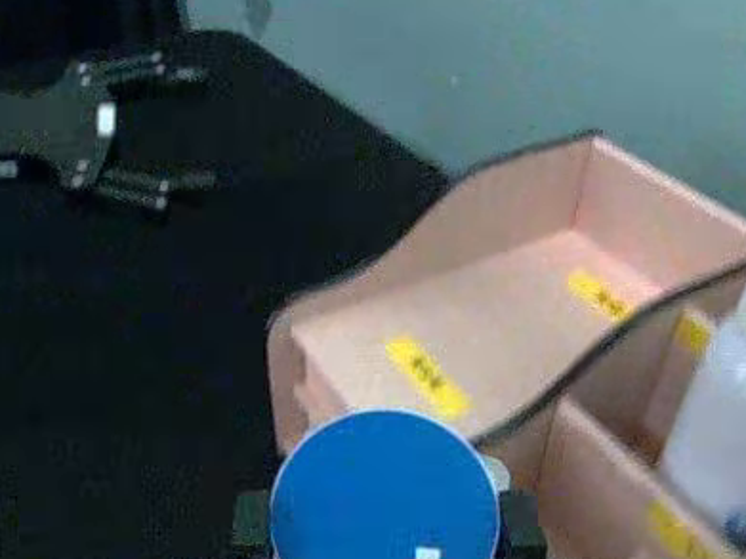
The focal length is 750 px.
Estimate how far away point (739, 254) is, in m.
0.319
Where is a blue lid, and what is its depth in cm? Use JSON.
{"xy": [420, 535], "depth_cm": 15.0}
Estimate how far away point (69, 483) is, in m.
0.376
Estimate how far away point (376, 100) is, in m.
0.688
